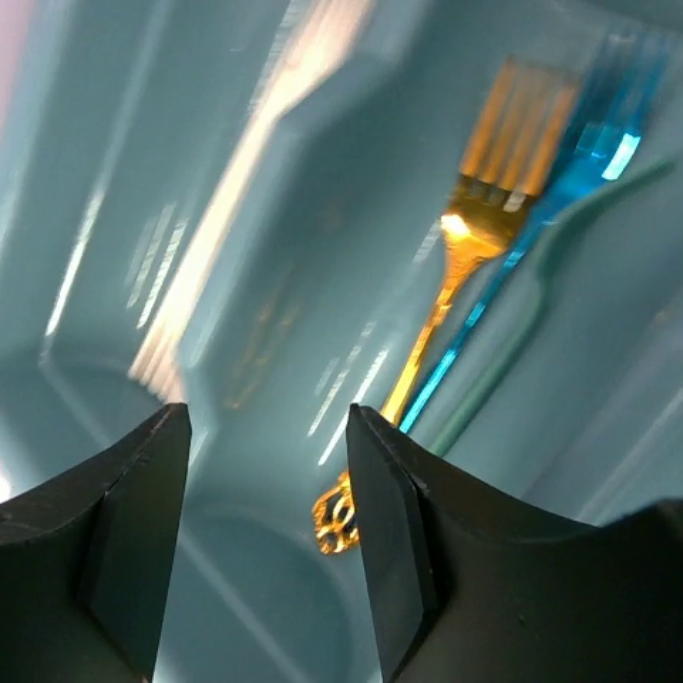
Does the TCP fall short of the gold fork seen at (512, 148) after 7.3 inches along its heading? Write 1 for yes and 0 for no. 0
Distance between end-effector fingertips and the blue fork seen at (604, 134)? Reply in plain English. Around 5.4 inches, I'd say.
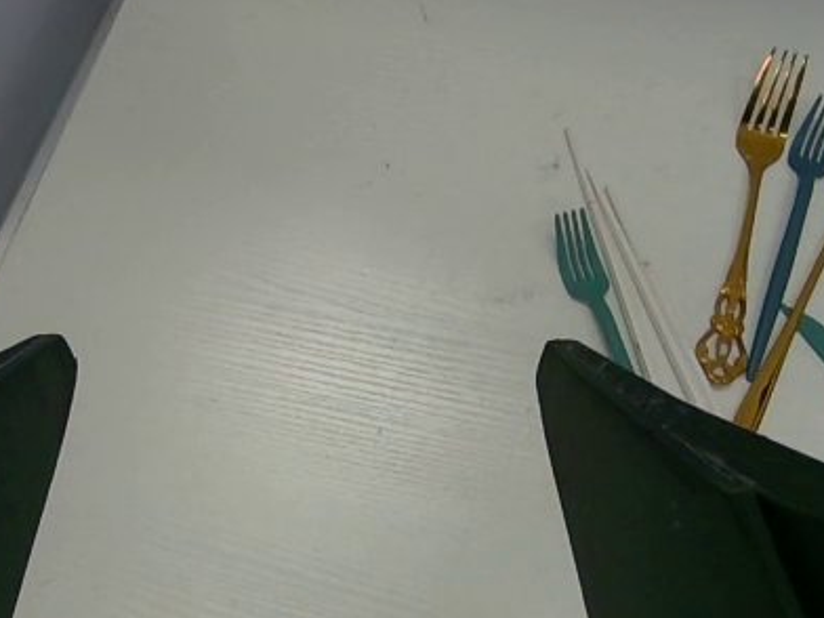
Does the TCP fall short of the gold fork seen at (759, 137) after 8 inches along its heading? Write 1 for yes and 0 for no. 1
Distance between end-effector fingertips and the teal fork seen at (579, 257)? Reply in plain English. Around 12.6 inches, I'd say.
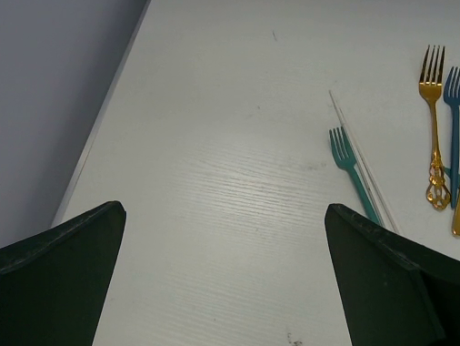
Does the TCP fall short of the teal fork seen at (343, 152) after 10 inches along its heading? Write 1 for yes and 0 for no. 0
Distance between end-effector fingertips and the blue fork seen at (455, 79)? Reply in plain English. Around 16.4 inches, I'd say.
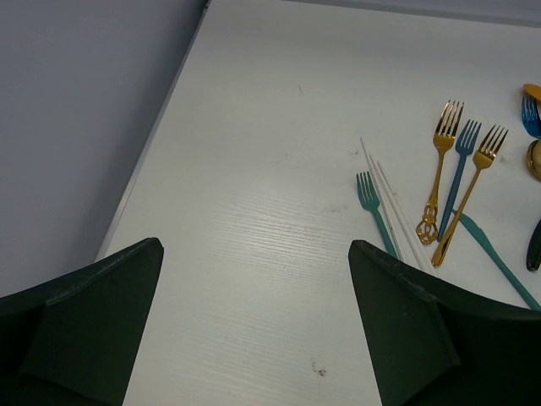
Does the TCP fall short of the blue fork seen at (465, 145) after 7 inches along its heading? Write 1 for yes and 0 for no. 1
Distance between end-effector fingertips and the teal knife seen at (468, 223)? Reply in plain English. Around 13.8 inches, I'd say.
